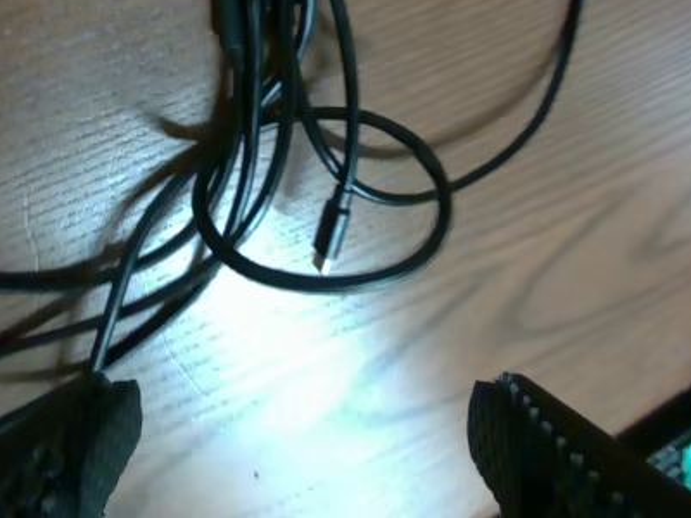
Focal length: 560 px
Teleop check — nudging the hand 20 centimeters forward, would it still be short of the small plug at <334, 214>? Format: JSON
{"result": false}
